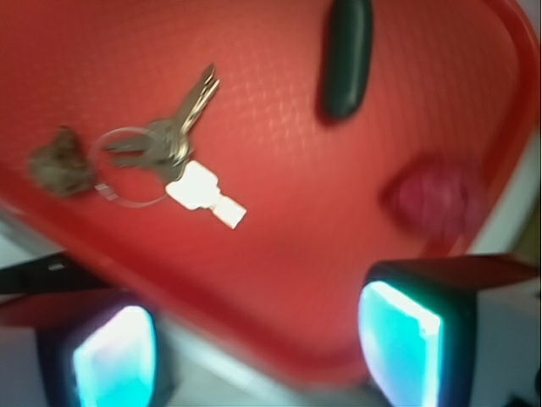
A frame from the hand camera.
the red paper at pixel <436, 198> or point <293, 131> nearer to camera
The red paper at pixel <436, 198>.
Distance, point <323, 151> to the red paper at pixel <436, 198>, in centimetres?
7.1 cm.
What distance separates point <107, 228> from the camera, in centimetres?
18.2 cm.
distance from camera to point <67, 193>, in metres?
0.158 m.
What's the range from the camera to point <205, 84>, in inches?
6.8 in.
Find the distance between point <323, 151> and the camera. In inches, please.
7.1 in.
